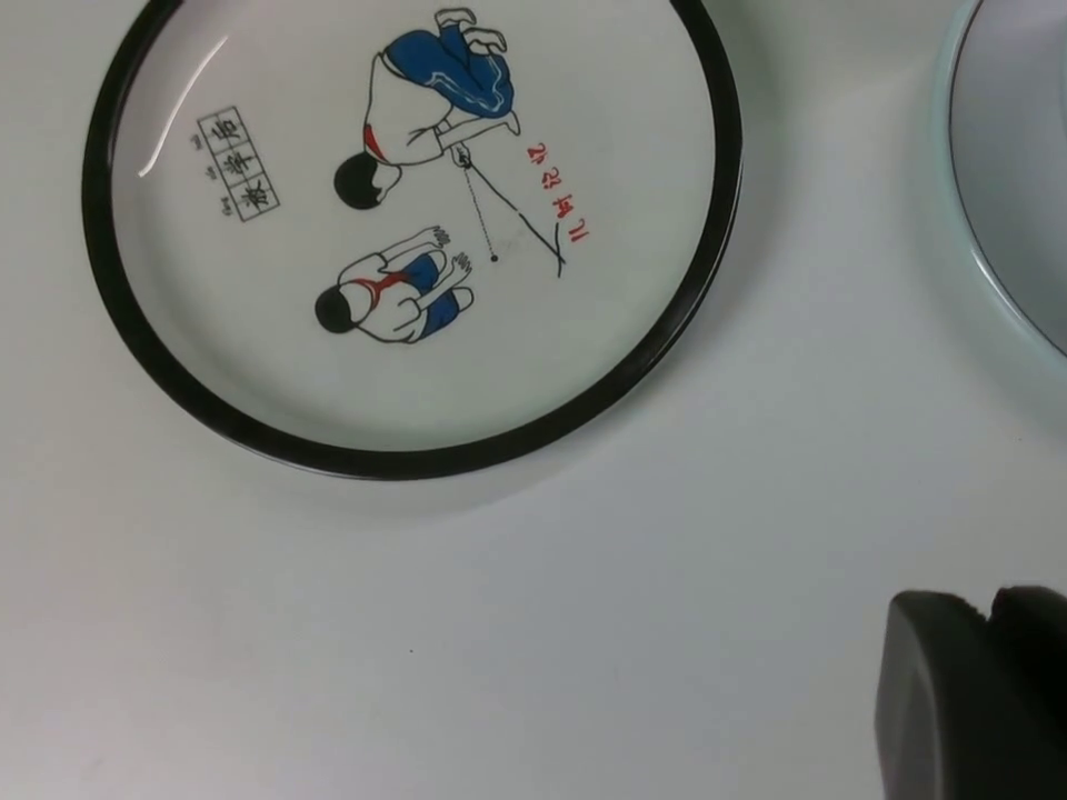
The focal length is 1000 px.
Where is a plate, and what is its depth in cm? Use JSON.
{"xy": [412, 187], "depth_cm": 30.2}
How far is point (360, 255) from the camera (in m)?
0.298
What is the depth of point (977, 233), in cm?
28.1
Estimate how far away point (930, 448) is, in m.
0.285
